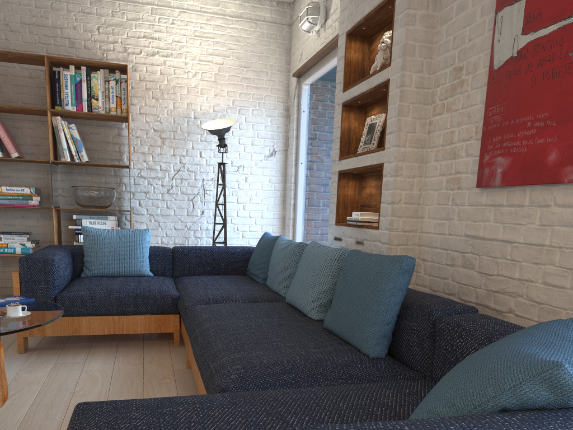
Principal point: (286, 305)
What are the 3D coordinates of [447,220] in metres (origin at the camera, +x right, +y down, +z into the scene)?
(0.81, -0.43, 2.46)

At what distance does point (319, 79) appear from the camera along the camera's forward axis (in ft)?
14.7

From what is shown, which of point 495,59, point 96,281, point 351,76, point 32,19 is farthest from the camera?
point 32,19

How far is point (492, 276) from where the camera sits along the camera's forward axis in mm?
2145

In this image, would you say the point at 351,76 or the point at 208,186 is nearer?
the point at 351,76

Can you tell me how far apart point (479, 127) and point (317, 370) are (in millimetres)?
1359

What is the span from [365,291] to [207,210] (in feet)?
11.2

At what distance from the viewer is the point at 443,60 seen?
2.47m

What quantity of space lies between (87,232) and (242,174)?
1889 mm

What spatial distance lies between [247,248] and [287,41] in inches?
91.4

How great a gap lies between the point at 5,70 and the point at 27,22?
1.52 feet

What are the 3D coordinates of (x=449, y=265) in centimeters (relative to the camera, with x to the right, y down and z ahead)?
(82, -20, 245)

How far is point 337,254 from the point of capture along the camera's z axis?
2.53 m

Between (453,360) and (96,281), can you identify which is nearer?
(453,360)

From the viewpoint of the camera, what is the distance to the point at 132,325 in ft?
11.0

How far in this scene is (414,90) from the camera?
256cm

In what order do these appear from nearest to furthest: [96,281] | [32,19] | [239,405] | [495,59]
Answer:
[239,405]
[495,59]
[96,281]
[32,19]

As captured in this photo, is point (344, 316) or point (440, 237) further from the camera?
point (440, 237)

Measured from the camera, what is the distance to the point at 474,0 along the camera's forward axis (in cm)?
223

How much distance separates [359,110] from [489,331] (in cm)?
226

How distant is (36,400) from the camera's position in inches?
96.6

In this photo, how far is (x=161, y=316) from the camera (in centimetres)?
339

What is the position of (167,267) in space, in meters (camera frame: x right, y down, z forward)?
(-1.00, -0.32, 4.10)
